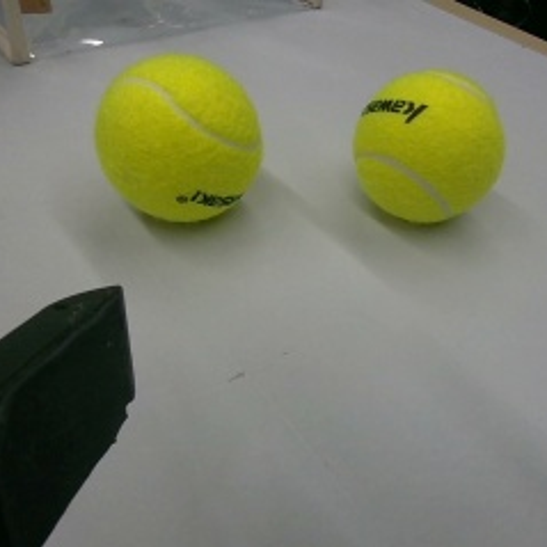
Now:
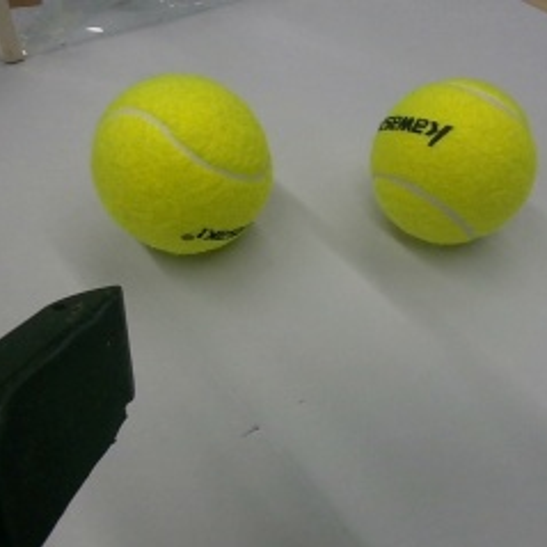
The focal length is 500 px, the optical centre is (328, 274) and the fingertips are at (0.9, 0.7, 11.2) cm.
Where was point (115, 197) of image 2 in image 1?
[116, 159]
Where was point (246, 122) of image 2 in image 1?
[239, 97]
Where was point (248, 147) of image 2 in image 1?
[241, 118]
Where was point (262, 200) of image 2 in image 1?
[252, 171]
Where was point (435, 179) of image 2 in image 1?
[412, 152]
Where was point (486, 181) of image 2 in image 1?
[458, 155]
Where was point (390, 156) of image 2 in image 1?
[371, 135]
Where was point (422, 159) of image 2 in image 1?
[400, 134]
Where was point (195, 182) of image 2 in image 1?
[192, 144]
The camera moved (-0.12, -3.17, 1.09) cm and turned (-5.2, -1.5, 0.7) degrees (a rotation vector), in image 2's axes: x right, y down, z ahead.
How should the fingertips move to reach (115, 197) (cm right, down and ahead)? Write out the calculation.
Same point in image 1: (116, 159)
Lens distortion: small
With the camera's turn undone = (116, 159) rotated by (5.2, 1.5, -0.7) degrees = (125, 114)
Shift in y = 114 - 197 = -83 px
Pixels from centre = 114 - 274 = -160 px
Depth = (focal length * move down - pixels from centre * move ahead) / shift = (500 * (-3.17) - (-160) * 1.09) / (-83) = (-1585 - (-174.4)) / (-83) = -1410.6 / (-83) = 17.0 cm
Right of the camera = (x - centre x) * depth / focal length = (115 - 328) * 17.0 / 500 = -7.2 cm
Down from the camera = (y - centre y) * depth / focal length = (197 - 274) * 17.0 / 500 = -2.6 cm
Offset = (right, down, depth) - fingertips = (-7.2, -2.6, 17.0) - (0.9, 0.7, 11.2) = (-8.1, -3.3, 5.8) cm
Would closing now pinch that exact spot? no
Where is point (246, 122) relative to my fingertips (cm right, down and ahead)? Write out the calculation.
Same point in image 1: (239, 97)
Lens distortion: small
With the camera's turn undone = (239, 97) rotated by (5.2, 1.5, -0.7) degrees = (247, 46)
Shift in y = 46 - 122 = -76 px
Pixels from centre = 46 - 274 = -228 px
Depth = (focal length * move down - pixels from centre * move ahead) / shift = (500 * (-3.17) - (-228) * 1.09) / (-76) = (-1585 - (-248.52)) / (-76) = -1336.48 / (-76) = 17.6 cm
Right of the camera = (x - centre x) * depth / focal length = (246 - 328) * 17.6 / 500 = -2.9 cm
Down from the camera = (y - centre y) * depth / focal length = (122 - 274) * 17.6 / 500 = -5.4 cm
Offset = (right, down, depth) - fingertips = (-2.9, -5.4, 17.6) - (0.9, 0.7, 11.2) = (-3.8, -6.1, 6.4) cm
Would closing now pinch that exact spot? no
